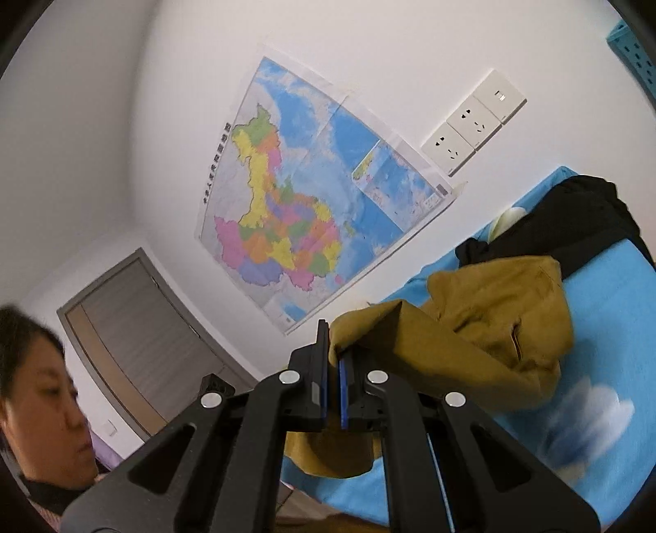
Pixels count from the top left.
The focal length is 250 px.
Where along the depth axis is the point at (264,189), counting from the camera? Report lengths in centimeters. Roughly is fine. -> Looks like 72cm.
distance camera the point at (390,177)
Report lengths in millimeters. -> Roughly 513mm from the viewpoint.
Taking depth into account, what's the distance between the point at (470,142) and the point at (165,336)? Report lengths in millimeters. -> The distance is about 1871mm.
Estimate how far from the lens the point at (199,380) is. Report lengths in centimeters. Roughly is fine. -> About 140cm.
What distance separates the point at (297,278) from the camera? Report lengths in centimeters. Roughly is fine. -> It's about 86cm away.
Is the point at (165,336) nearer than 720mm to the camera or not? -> No
